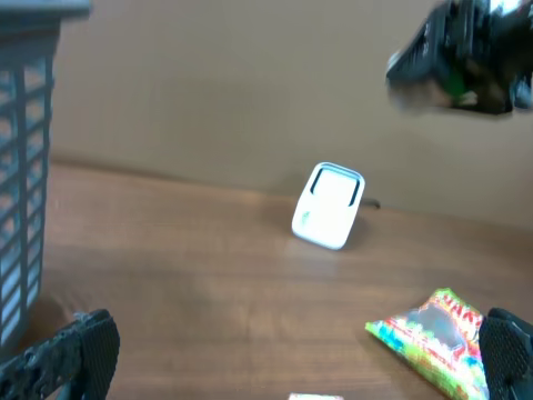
Input: Looking at this wrist-camera photo, should the end effector go up or down to be pointed right at the candy bag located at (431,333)?
Output: down
Input: Report the depth value at the candy bag. In inches, please. Just the number.
Output: 15.9
Input: How far must the arm move sideways so the gripper is aligned with the candy bag in inches?
Output: right: 5.7
